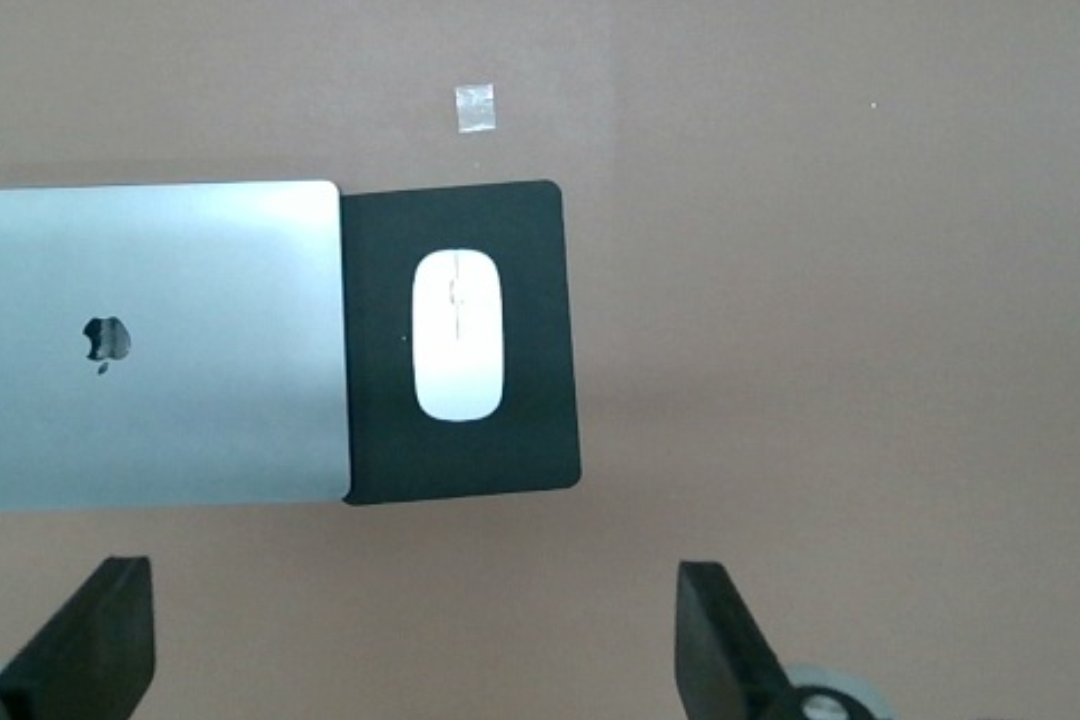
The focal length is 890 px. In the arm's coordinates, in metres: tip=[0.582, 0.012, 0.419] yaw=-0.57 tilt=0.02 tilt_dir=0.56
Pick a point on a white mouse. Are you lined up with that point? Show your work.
White mouse: at (457, 283)
Going straight down, the gripper lands at: (453, 295)
Gap right in the picture ≈ 0.003 m
Gap up in the picture ≈ 0.008 m
Picture right, in the arm's axes = (cos(yaw), sin(yaw)) = (cos(-0.57), sin(-0.57)) = (0.842, -0.540)
Picture up, in the arm's axes = (-sin(yaw), cos(yaw)) = (0.540, 0.842)
Move = gap right * picture right + gap up * picture up = 0.003 * (0.842, -0.540) + 0.008 * (0.540, 0.842) = (0.007, 0.005) m
Goal = tip + move = (0.582, 0.012) + (0.007, 0.005) = (0.589, 0.017) m
Length of the move = sqrt(0.007^2 + 0.005^2) = 0.009 m
Lined up (within 0.02 m)? 0.009 < 0.02, so yes
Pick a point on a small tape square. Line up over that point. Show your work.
Small tape square: at (478, 97)
Going straight down, the gripper lands at: (453, 295)
Gap right in the picture ≈ 0.020 m
Gap up in the picture ≈ 0.129 m
Picture right, in the arm's axes = (cos(yaw), sin(yaw)) = (cos(-0.57), sin(-0.57)) = (0.842, -0.540)
Picture up, in the arm's axes = (-sin(yaw), cos(yaw)) = (0.540, 0.842)
Move = gap right * picture right + gap up * picture up = 0.020 * (0.842, -0.540) + 0.129 * (0.540, 0.842) = (0.086, 0.098) m
Goal = tip + move = (0.582, 0.012) + (0.086, 0.098) = (0.668, 0.110) m
Length of the move = sqrt(0.086^2 + 0.098^2) = 0.130 m
Lined up to begin with (within 0.02 m)? 0.130 >= 0.02, so no
